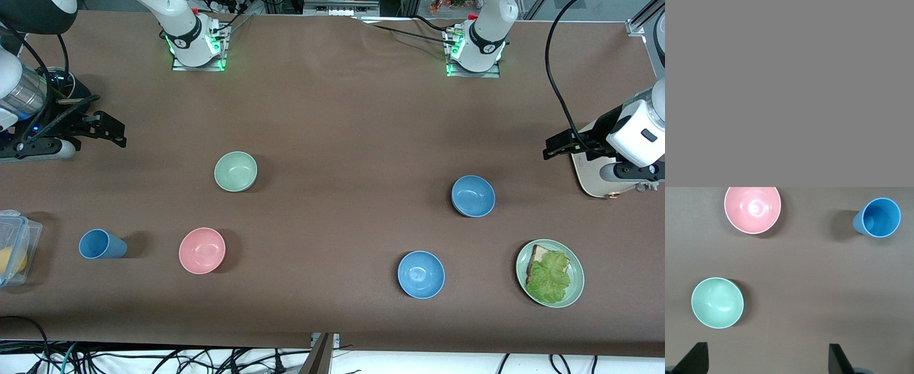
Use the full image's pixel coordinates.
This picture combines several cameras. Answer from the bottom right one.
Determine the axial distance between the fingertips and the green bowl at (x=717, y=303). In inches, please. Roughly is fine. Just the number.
16
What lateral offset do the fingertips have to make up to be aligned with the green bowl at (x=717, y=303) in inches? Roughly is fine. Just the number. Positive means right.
-7
